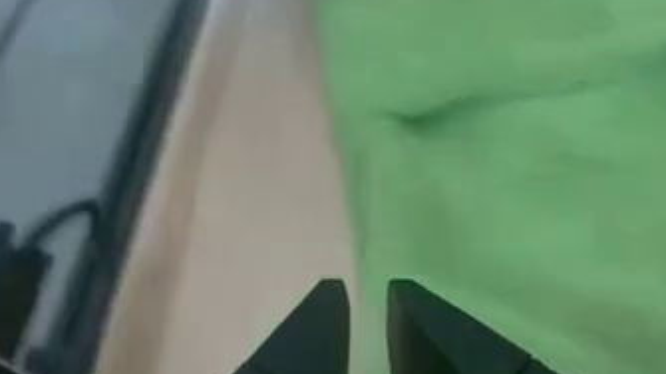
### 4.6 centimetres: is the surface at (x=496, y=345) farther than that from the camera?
Yes

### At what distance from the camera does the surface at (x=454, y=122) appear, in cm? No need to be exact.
20 centimetres

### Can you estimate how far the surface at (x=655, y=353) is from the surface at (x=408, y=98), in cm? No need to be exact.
10 centimetres

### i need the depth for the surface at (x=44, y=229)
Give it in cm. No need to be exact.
21 centimetres

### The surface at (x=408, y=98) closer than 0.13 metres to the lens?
No

